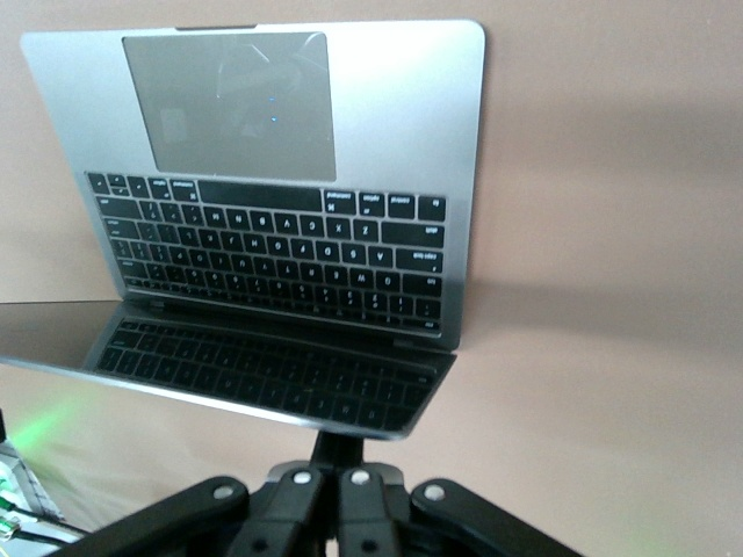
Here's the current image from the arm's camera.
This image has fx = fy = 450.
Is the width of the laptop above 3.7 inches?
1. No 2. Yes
2
